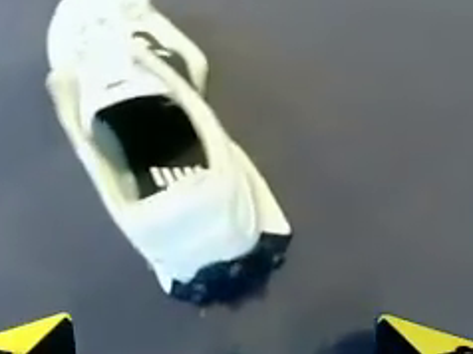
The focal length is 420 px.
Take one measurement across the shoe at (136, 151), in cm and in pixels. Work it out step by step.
Physical size: about 7.7 cm
Endpoints: (90, 177), (213, 111)
Apparent size = sqrt((213 - 90)^2 + (177 - 111)^2) = 140 px
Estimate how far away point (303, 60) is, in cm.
31.7
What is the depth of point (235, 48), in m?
0.34
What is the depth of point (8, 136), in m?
0.37
